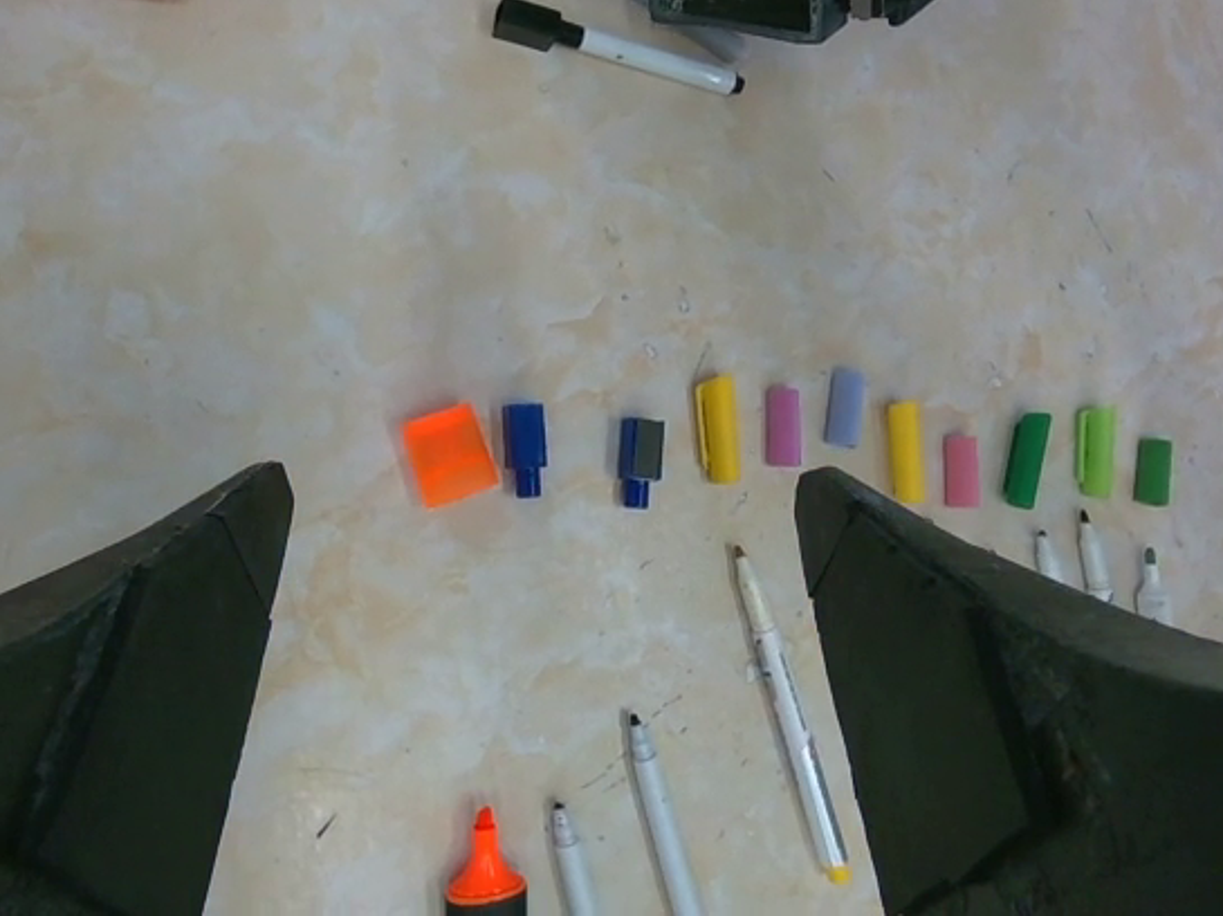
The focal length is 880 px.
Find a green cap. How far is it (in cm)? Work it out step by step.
Position in the image: (1154, 454)
Edge pixels: (1151, 503), (1155, 438)
Apparent size = sqrt((1155 - 1151)**2 + (503 - 438)**2) = 65 px
Real size ~ 3.0 cm
Depth = focal length * real size / apparent size = 880 * 3.0 / 65 = 40.6 cm
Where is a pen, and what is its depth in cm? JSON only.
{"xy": [815, 802], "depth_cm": 33.0}
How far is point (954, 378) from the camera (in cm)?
38.1
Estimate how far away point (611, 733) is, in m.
0.317
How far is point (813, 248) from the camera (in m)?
0.367
